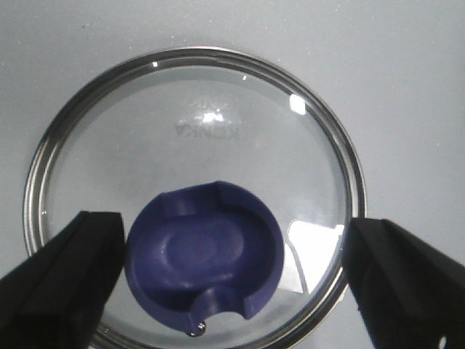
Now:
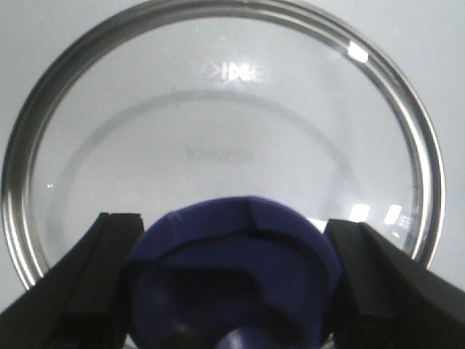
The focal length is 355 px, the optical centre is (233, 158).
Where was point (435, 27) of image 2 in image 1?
out of view
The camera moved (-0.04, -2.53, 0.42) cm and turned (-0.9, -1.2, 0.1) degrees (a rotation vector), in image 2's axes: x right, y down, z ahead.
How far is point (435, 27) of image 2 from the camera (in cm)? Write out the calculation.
In image 1: out of view, so can't triangulate
Depth by eye ≈ 18.4 cm
